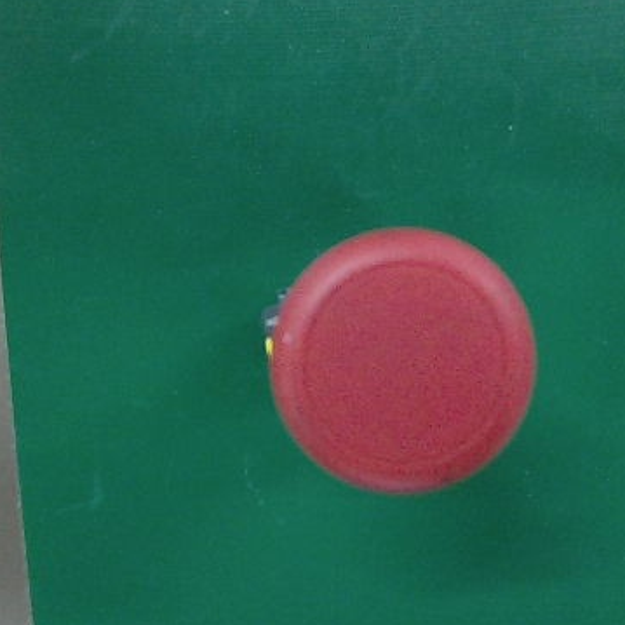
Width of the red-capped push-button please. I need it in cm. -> 4.8
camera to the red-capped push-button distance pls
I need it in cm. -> 14.2
